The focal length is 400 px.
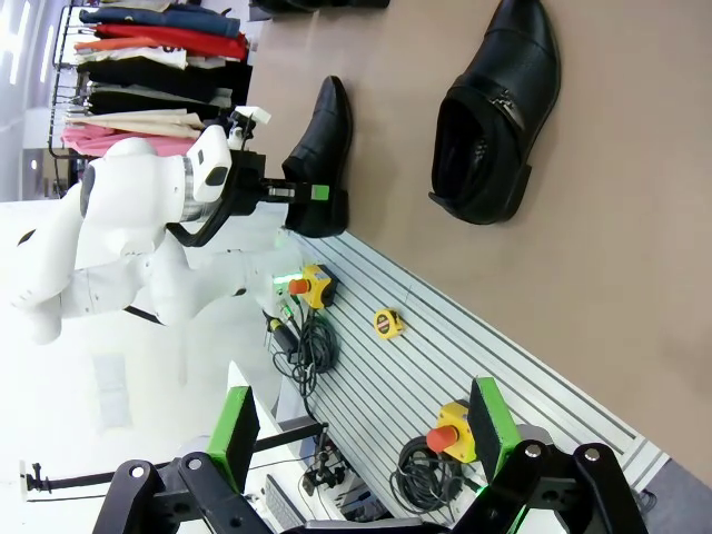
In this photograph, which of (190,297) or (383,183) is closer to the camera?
(383,183)

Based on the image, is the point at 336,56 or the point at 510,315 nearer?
the point at 510,315

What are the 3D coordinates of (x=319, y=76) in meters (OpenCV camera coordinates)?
(-0.070, -0.375, 0.703)

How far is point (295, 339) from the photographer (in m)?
1.079

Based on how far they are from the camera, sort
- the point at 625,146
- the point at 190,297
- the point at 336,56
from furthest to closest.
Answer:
the point at 190,297 > the point at 336,56 > the point at 625,146

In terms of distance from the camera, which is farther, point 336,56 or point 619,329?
point 336,56

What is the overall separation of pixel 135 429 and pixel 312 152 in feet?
6.778

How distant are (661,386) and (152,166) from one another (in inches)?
23.42

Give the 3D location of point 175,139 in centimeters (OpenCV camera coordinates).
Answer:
(-86.5, -63.7, 171.6)

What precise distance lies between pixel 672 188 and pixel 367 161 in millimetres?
440

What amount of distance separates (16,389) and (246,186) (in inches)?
76.31

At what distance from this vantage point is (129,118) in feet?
4.917

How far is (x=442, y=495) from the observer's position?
0.666 m

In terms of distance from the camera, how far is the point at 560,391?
1.687 ft

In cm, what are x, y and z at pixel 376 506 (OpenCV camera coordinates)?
(4.8, 57.2, 87.6)

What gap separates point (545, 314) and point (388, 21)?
0.483 m

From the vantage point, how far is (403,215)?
22.05 inches

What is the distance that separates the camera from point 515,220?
1.371 ft

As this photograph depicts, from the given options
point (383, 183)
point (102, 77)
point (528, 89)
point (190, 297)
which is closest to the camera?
point (528, 89)

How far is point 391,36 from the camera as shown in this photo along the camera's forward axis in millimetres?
543

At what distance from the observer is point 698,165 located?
0.251 m

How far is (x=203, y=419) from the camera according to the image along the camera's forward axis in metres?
2.200

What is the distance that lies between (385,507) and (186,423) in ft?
5.553
